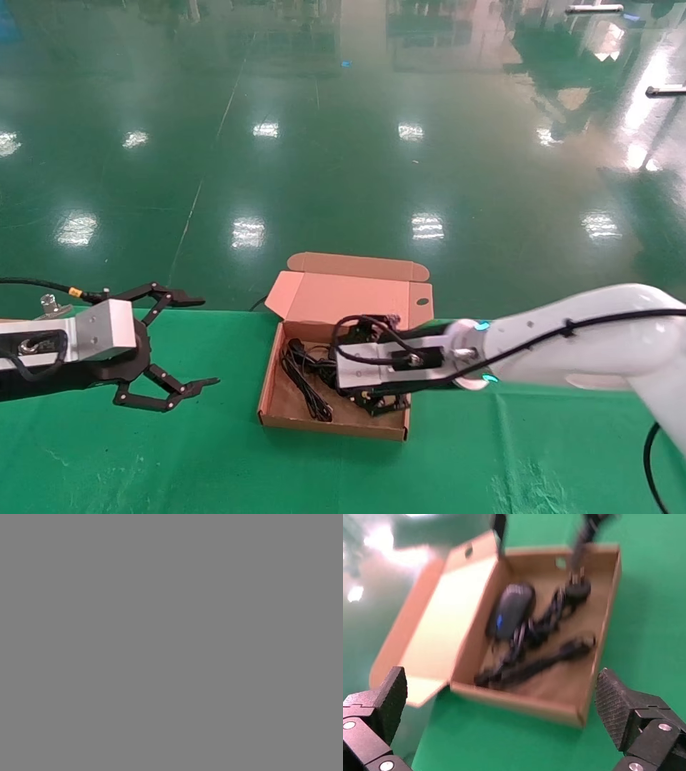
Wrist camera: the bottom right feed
breadth of the black mouse at <512, 609> ... 5 cm
the black mouse at <512, 609> measured length ... 10 cm
the black mouse at <512, 609> depth value ... 45 cm
